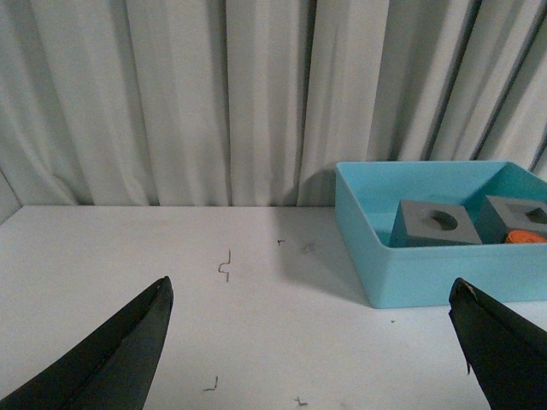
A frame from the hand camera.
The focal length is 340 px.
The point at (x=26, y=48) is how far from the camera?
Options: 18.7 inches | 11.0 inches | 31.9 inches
18.7 inches
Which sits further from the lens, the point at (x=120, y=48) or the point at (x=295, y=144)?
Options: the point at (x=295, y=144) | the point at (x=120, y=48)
the point at (x=295, y=144)
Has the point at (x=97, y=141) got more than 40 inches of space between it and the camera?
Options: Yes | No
No
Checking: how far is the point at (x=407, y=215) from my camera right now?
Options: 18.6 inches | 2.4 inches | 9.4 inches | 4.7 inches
18.6 inches
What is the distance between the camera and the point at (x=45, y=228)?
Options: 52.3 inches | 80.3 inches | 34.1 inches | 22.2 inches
22.2 inches
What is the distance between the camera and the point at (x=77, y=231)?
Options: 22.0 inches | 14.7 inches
22.0 inches
